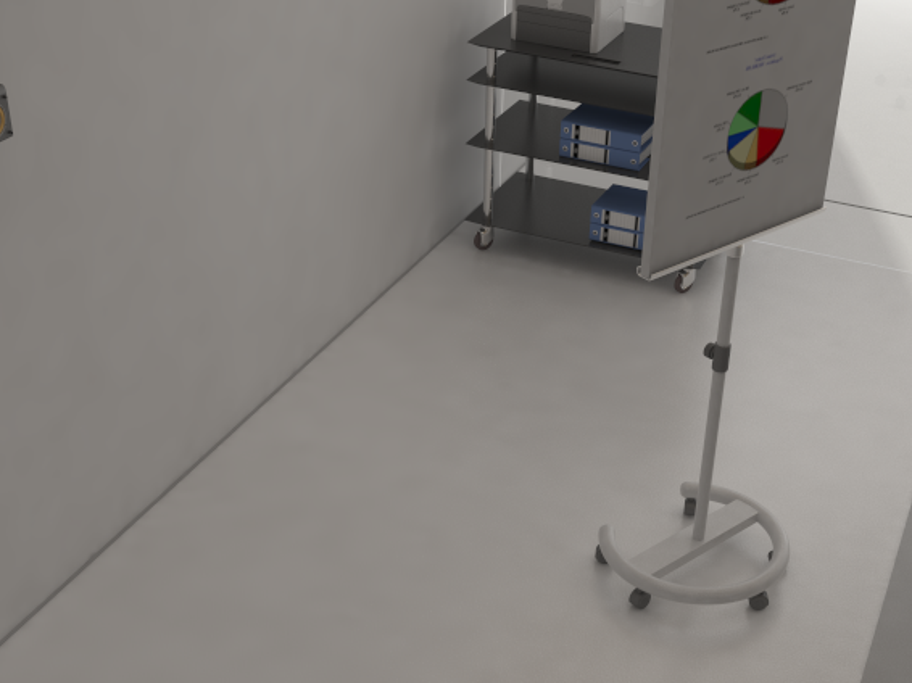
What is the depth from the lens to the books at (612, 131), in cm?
550.4
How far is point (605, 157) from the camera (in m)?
5.50
